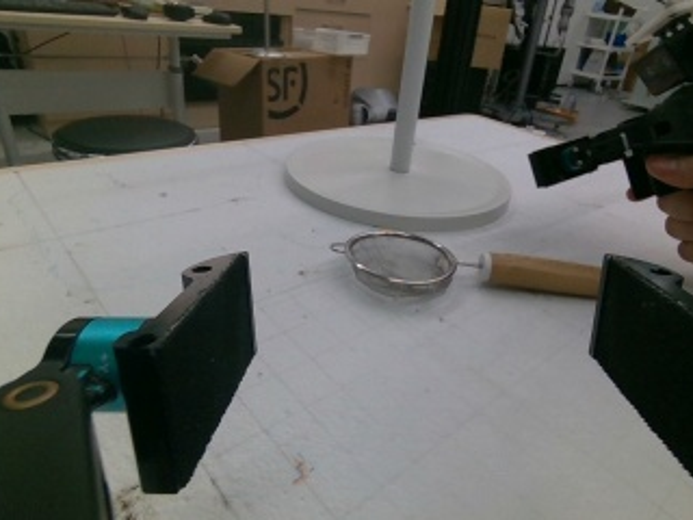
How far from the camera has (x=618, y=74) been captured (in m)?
4.52

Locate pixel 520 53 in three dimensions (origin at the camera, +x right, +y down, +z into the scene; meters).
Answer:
(1.305, -1.545, 3.414)

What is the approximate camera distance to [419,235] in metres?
0.35

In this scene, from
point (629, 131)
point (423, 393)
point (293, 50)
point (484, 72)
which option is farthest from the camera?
point (484, 72)

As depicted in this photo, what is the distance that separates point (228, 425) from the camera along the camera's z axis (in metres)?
0.19

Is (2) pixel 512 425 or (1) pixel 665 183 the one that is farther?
(1) pixel 665 183

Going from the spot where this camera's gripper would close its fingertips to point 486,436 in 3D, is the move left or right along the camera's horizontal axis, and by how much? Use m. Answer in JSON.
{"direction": "right", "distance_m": 0.042}

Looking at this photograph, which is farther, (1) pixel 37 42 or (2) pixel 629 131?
(1) pixel 37 42

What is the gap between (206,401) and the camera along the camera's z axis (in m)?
0.09

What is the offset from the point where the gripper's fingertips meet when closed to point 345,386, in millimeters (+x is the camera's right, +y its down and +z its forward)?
(-18, 50, 103)

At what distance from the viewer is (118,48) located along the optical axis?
6.777 ft

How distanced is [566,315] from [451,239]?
104 millimetres

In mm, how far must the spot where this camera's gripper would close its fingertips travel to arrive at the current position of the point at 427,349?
136

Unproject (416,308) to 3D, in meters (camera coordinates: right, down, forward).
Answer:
(0.041, 0.028, 0.271)

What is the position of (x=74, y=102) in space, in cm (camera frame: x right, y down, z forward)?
(-98.7, -57.3, 177.8)

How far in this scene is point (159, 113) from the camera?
6.491ft

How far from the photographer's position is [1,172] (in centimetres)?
38.9

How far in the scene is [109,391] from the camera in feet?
0.25

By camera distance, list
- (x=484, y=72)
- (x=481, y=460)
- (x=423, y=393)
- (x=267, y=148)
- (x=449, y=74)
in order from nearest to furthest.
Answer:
1. (x=481, y=460)
2. (x=423, y=393)
3. (x=267, y=148)
4. (x=449, y=74)
5. (x=484, y=72)

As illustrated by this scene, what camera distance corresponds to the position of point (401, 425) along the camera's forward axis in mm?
198

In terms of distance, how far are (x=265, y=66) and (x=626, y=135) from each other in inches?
64.90

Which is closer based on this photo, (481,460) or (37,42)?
(481,460)

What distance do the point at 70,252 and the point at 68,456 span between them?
11.04 inches

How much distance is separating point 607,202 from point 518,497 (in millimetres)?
370

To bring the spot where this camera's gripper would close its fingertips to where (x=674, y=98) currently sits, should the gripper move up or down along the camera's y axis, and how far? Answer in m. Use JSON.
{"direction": "up", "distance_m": 0.102}

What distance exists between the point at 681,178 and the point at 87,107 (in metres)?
2.00
